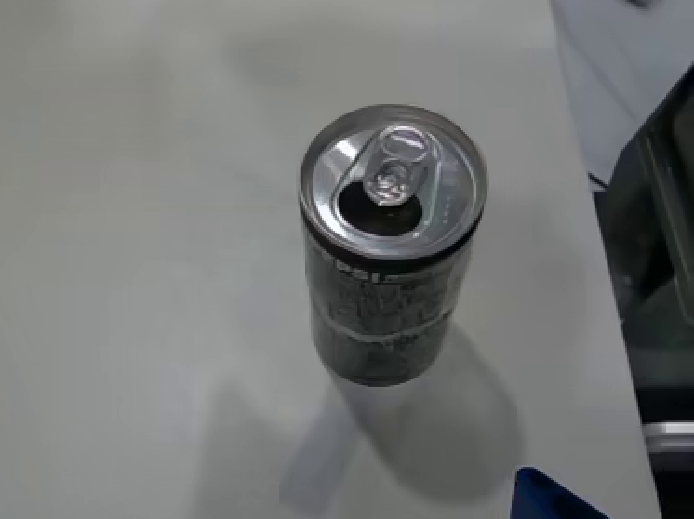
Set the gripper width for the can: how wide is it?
About 4.6 centimeters across.
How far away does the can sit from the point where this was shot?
I'd say 19.7 centimeters.
